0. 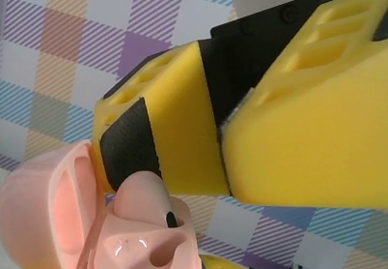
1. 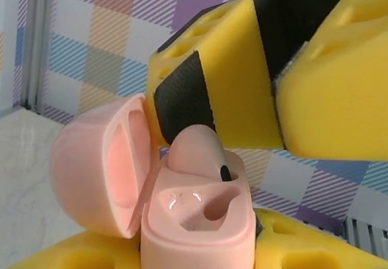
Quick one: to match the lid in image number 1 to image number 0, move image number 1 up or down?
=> Down
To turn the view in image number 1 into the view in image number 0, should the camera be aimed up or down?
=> Up
